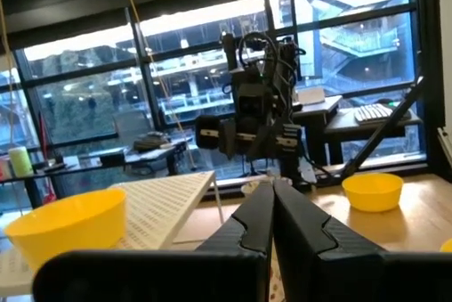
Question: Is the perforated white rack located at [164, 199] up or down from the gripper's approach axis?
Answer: Down.

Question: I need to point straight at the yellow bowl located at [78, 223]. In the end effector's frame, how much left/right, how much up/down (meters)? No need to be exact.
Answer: Left: 0.17 meters, then down: 0.11 meters.

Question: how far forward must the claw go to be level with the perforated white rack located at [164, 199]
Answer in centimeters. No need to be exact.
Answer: 29 centimeters.

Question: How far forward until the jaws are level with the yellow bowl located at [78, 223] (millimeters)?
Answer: 137 millimeters.

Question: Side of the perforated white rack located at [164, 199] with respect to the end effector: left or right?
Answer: Left.

